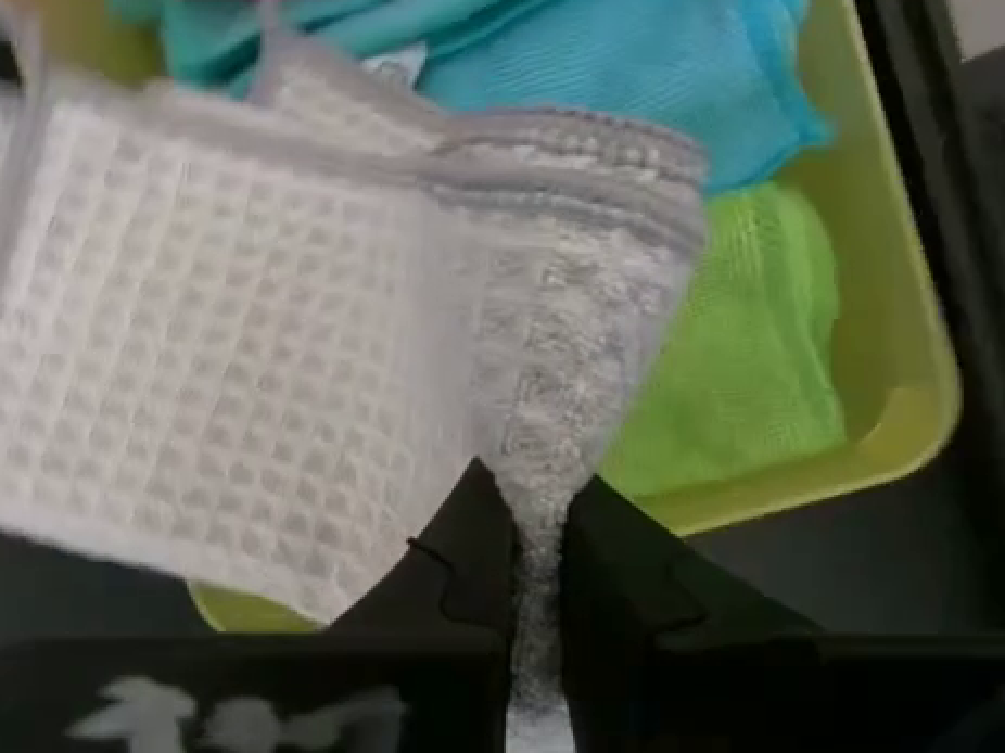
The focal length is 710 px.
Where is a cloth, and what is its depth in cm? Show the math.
Position in the image: (739, 406)
Opposite edges: (712, 480), (819, 217)
Apparent span = sqrt((819 - 712)^2 + (480 - 217)^2) = 284 px
Physical span: about 7.1 cm
Distance from the camera = focal length * physical span / apparent span = 710 * 7.1 / 284 = 17.8 cm
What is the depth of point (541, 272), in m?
0.102
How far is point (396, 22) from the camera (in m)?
0.173
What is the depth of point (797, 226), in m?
0.173
